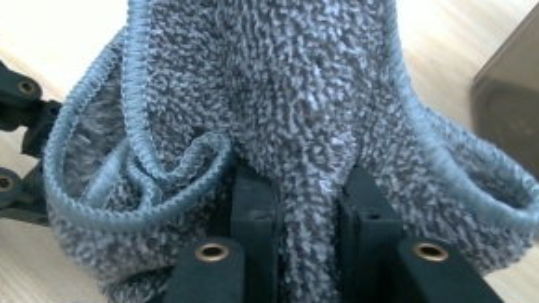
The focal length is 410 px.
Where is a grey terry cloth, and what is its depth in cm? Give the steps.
Pixel: (249, 69)
Edges: (105, 49), (521, 255)
Span in pixels = √((521 - 105)² + (255 - 49)²) = 464 px
Actual span ≈ 10.8 cm
Distance from the camera = focal length · actual span / span in pixels = 410 · 10.8 / 464 = 9.5 cm
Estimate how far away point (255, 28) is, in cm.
8.5
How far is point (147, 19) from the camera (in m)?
0.091
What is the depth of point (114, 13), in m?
0.246
